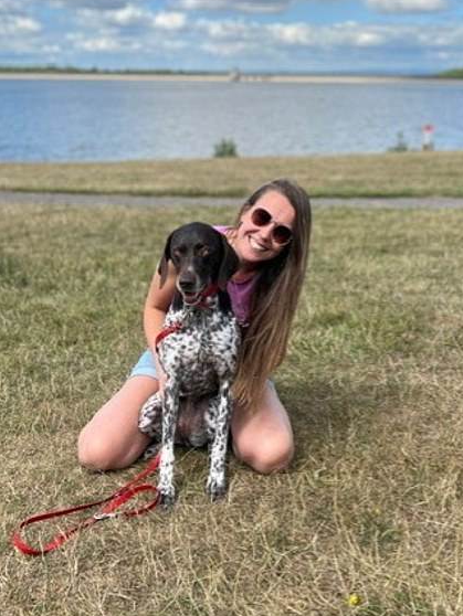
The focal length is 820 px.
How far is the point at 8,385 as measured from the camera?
5.10 meters

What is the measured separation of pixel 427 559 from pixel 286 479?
89 centimetres

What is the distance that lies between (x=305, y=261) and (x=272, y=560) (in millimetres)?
1439

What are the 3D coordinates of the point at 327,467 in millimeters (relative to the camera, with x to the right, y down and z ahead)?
(476, 790, 4053)

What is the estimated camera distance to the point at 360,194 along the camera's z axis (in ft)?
48.2

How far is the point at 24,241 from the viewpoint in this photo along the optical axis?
9.73 m

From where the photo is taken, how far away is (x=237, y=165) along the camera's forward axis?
70.6 ft

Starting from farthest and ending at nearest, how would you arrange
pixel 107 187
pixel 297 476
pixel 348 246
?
pixel 107 187
pixel 348 246
pixel 297 476

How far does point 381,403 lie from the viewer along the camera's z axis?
4860 millimetres

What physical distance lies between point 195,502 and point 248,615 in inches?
34.9

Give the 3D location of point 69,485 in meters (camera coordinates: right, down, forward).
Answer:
(-0.77, 0.84, 3.88)

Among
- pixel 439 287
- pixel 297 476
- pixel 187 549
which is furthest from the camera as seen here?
pixel 439 287

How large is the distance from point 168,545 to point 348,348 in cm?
283

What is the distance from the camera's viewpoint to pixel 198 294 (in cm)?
335

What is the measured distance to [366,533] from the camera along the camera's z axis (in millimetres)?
3436

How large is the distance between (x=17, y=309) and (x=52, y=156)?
2521cm

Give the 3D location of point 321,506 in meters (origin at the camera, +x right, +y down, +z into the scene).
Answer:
(0.40, 0.89, 3.68)

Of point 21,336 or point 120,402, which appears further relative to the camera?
point 21,336

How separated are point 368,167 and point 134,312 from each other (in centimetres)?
1413

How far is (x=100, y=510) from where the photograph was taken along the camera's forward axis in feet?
12.0

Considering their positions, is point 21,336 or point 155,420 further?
point 21,336

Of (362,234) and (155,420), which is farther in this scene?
(362,234)

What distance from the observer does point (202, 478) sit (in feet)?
13.0
